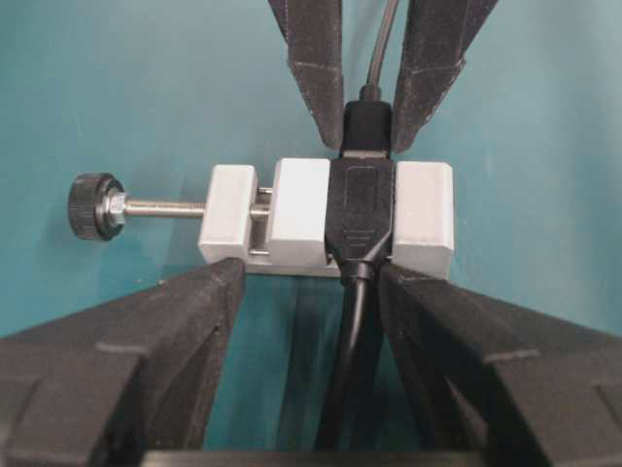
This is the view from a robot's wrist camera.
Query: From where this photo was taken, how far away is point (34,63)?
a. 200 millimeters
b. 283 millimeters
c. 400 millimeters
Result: a
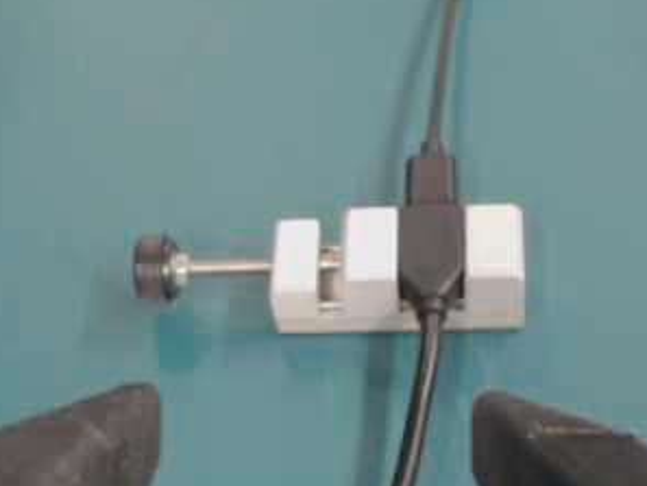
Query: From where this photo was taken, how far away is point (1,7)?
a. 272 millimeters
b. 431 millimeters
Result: b
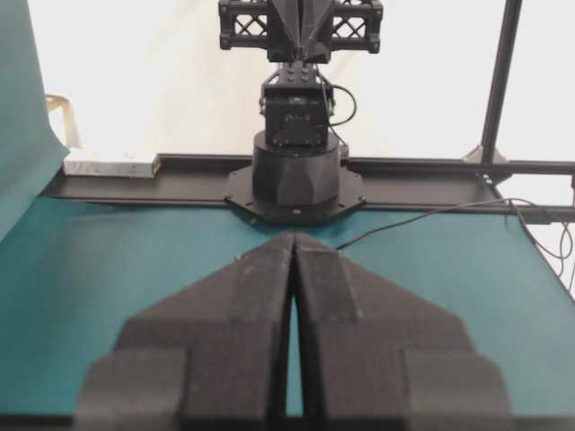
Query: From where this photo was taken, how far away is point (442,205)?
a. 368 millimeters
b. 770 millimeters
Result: b
